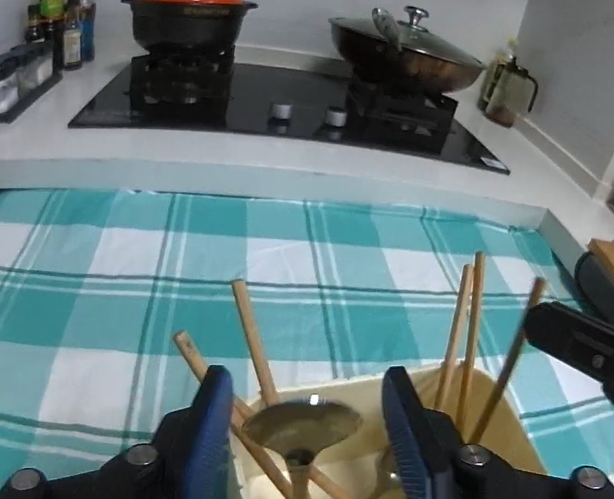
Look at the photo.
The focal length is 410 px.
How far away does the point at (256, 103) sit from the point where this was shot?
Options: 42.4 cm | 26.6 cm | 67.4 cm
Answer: 67.4 cm
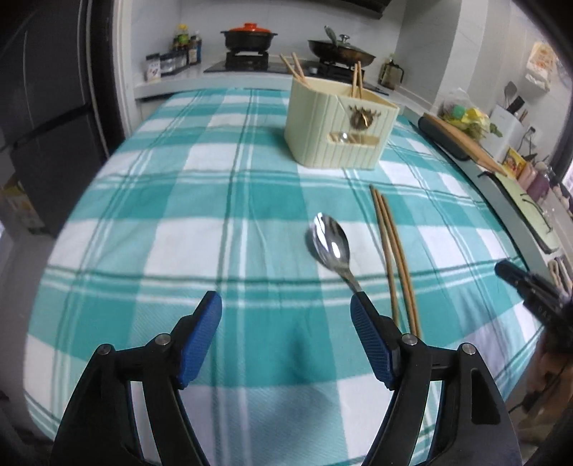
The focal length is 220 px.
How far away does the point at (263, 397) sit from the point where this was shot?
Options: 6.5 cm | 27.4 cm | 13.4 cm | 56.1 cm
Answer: 13.4 cm
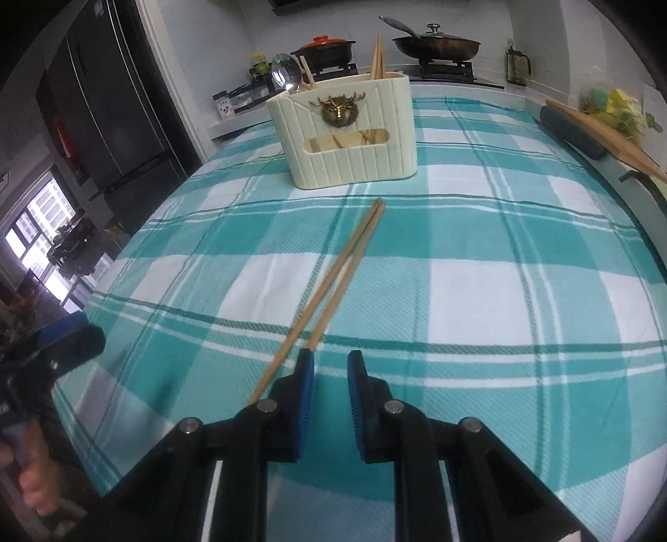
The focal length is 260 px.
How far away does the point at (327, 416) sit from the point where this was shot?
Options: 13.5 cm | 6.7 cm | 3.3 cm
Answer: 13.5 cm
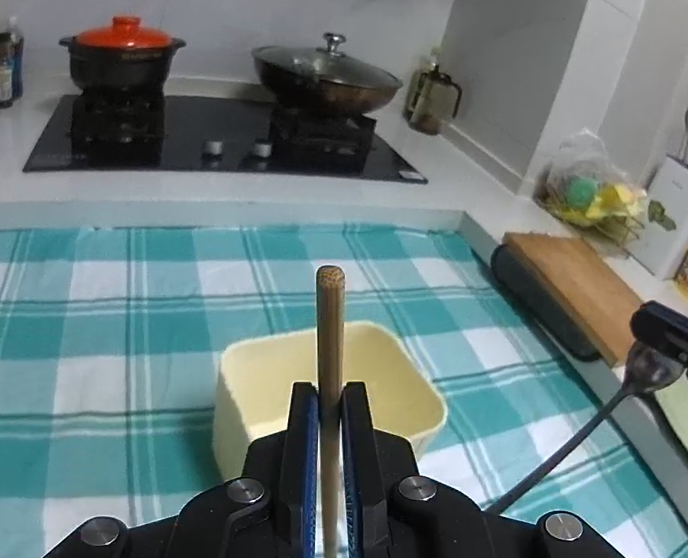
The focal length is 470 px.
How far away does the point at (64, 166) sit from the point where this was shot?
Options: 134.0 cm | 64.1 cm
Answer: 64.1 cm
